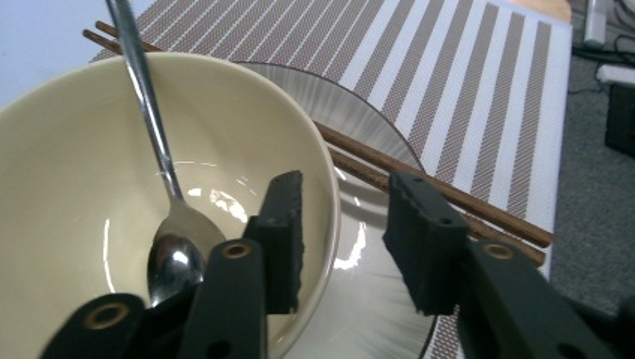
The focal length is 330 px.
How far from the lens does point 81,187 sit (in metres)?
0.134

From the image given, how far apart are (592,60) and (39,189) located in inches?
64.75

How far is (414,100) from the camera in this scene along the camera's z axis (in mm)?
220

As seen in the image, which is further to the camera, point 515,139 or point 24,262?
point 515,139

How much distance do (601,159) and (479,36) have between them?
3.551 feet

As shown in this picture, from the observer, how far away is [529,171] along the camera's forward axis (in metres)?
0.204

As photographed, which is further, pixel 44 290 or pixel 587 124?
pixel 587 124

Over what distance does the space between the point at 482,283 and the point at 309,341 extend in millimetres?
102

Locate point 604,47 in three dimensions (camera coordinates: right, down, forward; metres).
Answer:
(1.115, -0.511, 1.254)

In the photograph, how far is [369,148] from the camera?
0.170 m

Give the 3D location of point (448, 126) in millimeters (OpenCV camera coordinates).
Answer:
(87, -34, 214)

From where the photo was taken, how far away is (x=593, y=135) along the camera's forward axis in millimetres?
1057

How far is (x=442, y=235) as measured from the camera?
0.072 m

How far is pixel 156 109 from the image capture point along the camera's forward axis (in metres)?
0.123

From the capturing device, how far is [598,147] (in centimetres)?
103.6

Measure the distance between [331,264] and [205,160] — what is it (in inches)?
4.08

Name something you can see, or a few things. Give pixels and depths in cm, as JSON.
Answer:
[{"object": "ribbed plate", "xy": [360, 112], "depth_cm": 17.5}, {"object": "placemat", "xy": [463, 83], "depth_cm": 23.2}, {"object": "chopsticks", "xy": [457, 195], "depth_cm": 13.9}, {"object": "cream bowl", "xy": [113, 172], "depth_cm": 14.3}, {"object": "spoon", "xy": [168, 240], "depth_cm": 11.8}]

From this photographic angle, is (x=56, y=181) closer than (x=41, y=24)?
Yes
